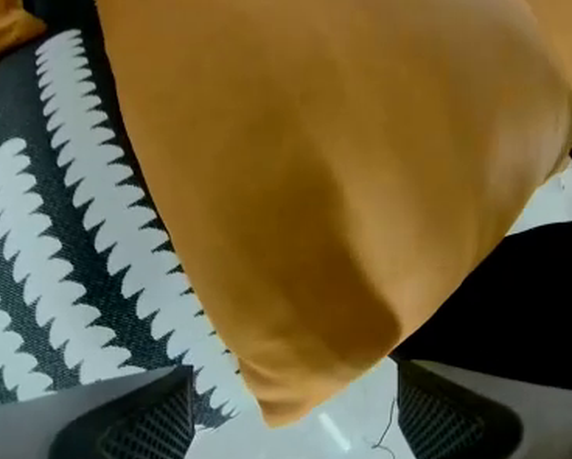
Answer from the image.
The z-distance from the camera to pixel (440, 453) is 3.7 cm.
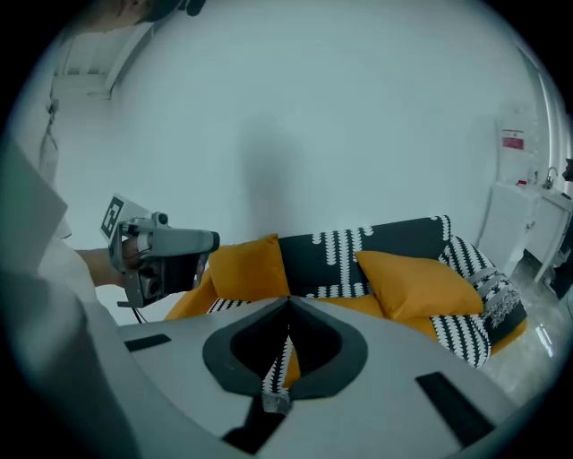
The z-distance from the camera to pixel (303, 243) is 72.1 cm.
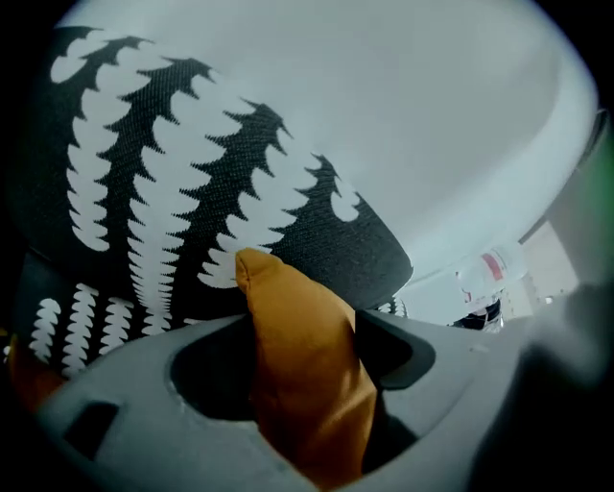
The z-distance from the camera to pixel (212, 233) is 9.6 cm.
